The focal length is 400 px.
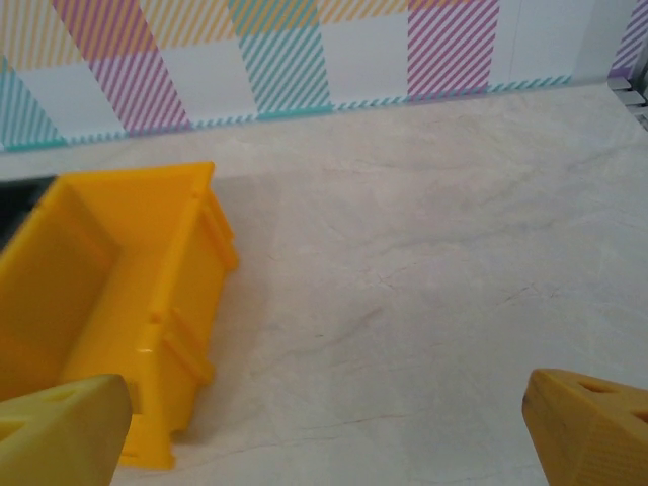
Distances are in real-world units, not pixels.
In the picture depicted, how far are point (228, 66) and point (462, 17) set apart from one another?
0.246 m

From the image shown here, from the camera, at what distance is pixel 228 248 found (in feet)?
0.946

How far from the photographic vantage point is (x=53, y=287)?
0.267 meters

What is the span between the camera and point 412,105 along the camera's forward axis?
0.427 meters

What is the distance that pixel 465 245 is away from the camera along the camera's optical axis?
0.956 feet

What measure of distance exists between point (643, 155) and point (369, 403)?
0.303m

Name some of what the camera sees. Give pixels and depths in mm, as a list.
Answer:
- yellow bin (111, 294): 308 mm

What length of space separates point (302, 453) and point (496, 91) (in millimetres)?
415

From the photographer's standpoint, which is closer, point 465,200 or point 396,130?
point 465,200

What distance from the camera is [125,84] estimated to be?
0.451 metres

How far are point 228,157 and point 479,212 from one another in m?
0.248

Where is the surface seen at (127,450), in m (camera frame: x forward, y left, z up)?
(0.199, 0.097, -0.104)

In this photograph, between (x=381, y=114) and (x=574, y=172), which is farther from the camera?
(x=381, y=114)

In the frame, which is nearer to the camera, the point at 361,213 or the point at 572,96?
the point at 361,213

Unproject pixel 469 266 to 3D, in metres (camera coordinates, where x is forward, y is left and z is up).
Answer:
(0.279, -0.105, -0.016)

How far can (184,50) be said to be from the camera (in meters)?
0.421

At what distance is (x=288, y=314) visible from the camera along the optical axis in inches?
10.85

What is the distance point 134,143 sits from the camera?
44.5 centimetres
